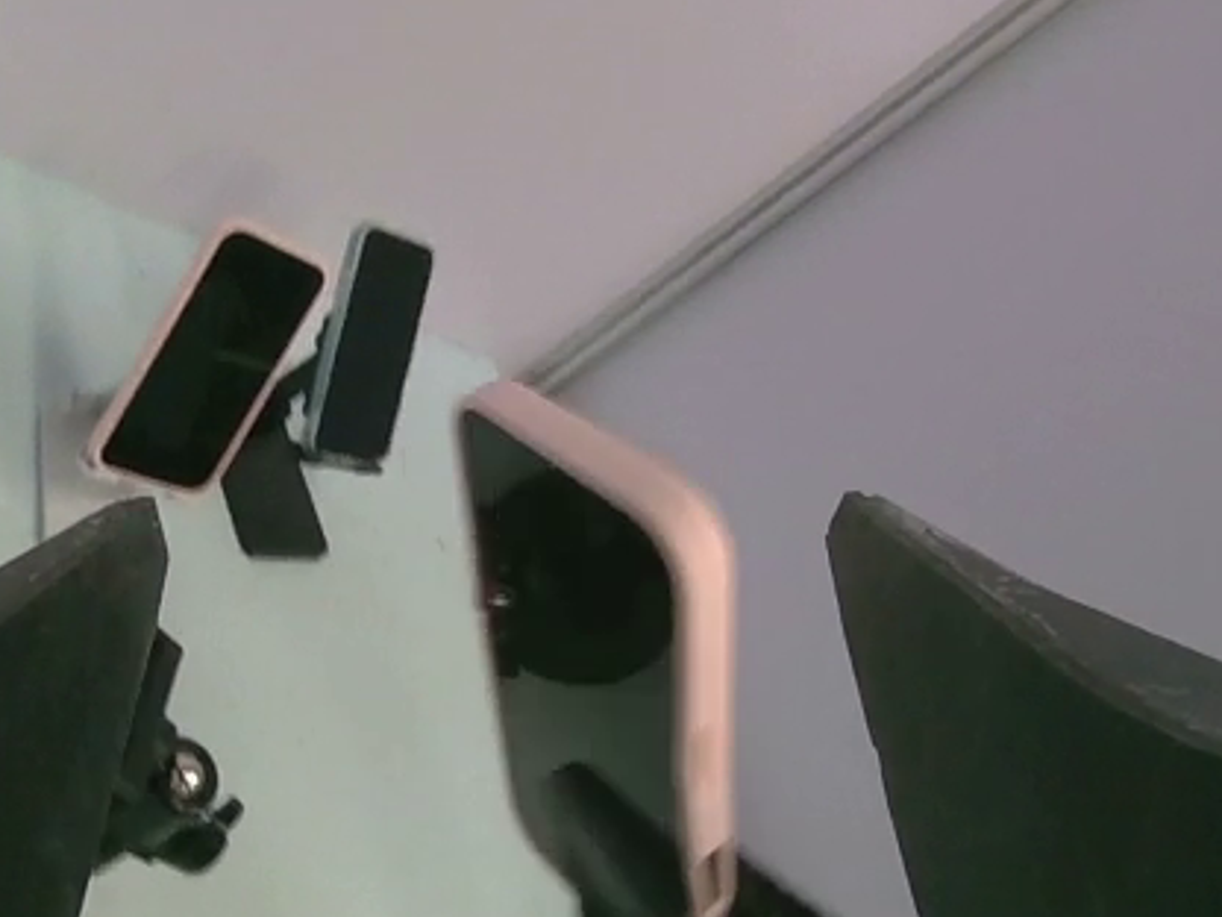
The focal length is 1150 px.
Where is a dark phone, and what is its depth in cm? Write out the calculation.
Pixel: (365, 348)
Edges: (340, 459), (393, 236)
Size in pixels = √((393 − 340)² + (459 − 236)²) = 229 px
Real size ≈ 14.4 cm
Distance from the camera = focal length × real size ÷ size in pixels = 1150 × 14.4 ÷ 229 = 72.3 cm
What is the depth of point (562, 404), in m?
1.167
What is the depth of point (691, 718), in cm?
22.7
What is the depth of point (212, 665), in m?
0.642
